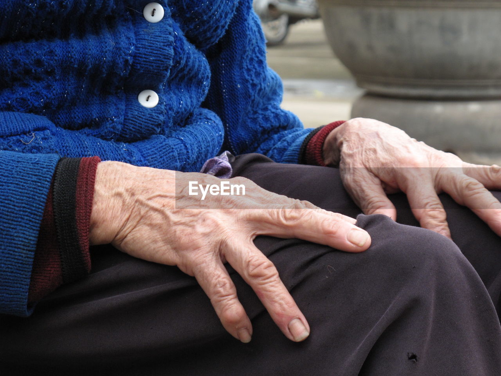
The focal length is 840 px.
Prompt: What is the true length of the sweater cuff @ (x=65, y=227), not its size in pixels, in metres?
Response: approx. 0.090 m

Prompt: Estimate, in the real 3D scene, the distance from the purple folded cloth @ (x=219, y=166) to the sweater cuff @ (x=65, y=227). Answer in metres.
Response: approx. 0.187 m

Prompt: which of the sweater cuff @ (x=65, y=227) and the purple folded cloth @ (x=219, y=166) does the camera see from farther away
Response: the purple folded cloth

